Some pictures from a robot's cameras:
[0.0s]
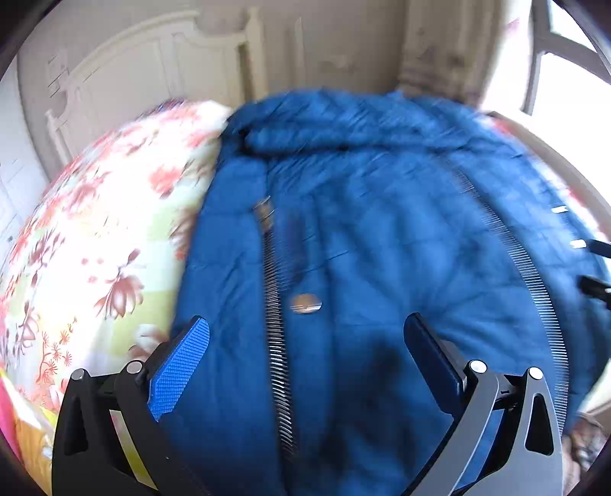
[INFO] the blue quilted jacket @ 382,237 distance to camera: 151 millimeters
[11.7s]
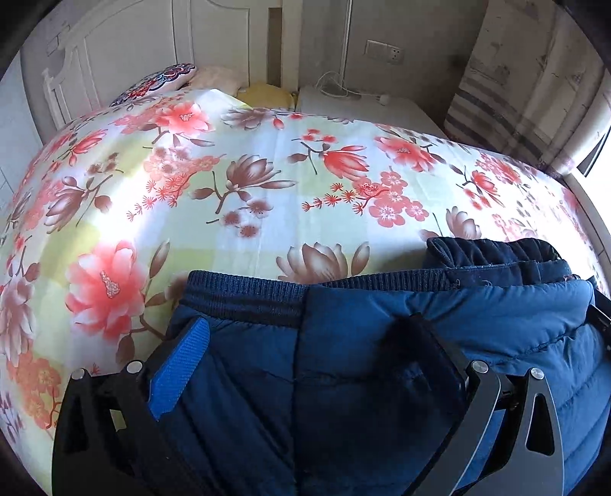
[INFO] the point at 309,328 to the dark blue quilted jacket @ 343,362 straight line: 24 millimeters
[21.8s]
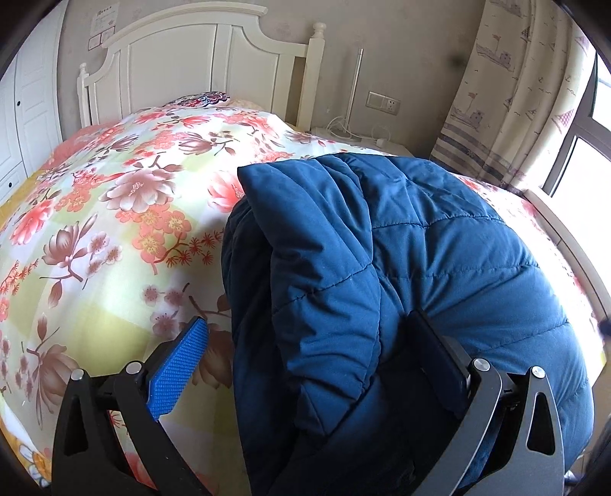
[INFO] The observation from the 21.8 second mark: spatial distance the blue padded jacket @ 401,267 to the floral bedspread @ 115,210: 230 millimeters
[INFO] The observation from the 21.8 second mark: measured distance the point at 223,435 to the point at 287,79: 1199 millimeters
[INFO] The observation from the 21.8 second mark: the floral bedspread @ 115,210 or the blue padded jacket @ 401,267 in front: the blue padded jacket
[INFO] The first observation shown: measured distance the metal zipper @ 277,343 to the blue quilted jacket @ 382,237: 94 millimeters
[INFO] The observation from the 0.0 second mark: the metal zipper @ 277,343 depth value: 115 millimeters
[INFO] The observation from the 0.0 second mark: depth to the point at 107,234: 179 millimeters
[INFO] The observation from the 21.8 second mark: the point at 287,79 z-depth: 879 millimeters
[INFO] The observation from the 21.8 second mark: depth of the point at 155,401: 55 millimeters
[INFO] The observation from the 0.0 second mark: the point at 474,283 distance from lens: 120 millimeters
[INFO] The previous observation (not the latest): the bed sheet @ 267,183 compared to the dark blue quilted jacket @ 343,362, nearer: the dark blue quilted jacket
